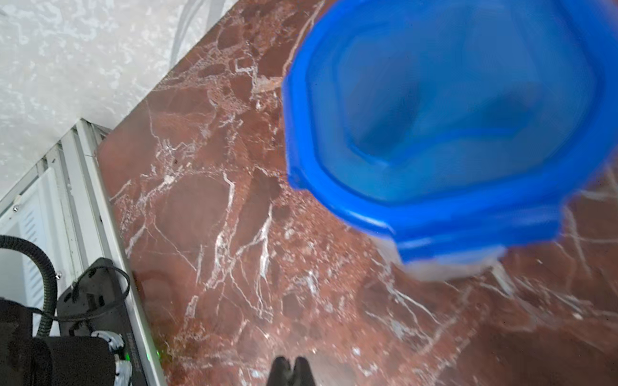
Which is nearer to us in this shot, the spot at pixel x=512, y=218 or the spot at pixel x=255, y=384?
The spot at pixel x=512, y=218.
Please tell me the depth of the spot at pixel x=33, y=112 as seen from the camera.
Approximately 38.7 centimetres.
the depth at the spot at pixel x=469, y=233?
Approximately 7.5 centimetres.
Report the depth value at the spot at pixel x=52, y=42.
Approximately 35.4 centimetres.
Please report the distance between the lens and the spot at pixel x=253, y=282.
Approximately 25.0 centimetres.
How much distance lies between the spot at pixel x=253, y=282 and the spot at pixel x=255, y=384, point to point?
Approximately 6.5 centimetres.
From this vantage point, how far off is the spot at pixel x=558, y=134?
Approximately 7.2 centimetres.
Give me the direct distance from the spot at pixel x=512, y=218 to the spot at pixel x=52, y=42.
Approximately 47.7 centimetres.
